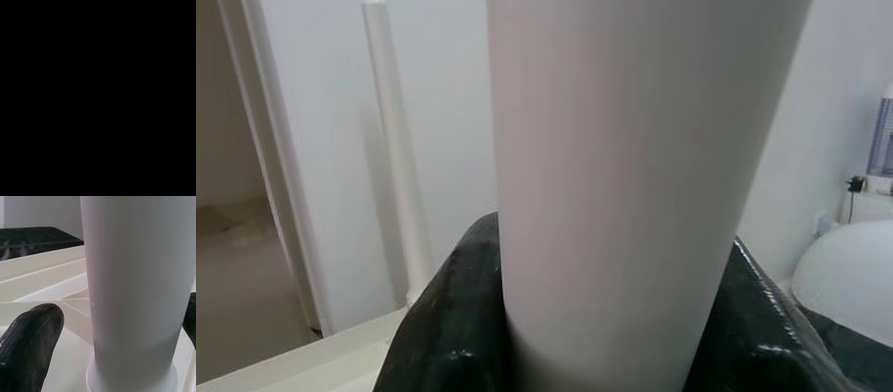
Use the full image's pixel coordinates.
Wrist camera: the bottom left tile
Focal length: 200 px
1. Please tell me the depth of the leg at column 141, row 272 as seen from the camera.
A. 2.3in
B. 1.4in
A. 2.3in
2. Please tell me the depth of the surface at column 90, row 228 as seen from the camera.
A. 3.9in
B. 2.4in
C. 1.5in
B. 2.4in
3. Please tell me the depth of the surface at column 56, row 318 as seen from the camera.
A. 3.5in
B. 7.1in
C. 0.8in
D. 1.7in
A. 3.5in
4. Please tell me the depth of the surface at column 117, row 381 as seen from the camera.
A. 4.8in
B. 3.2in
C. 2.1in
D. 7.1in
B. 3.2in
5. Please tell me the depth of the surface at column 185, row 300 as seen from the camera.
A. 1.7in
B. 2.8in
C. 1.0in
B. 2.8in
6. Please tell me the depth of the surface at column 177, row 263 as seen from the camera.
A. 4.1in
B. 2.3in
B. 2.3in
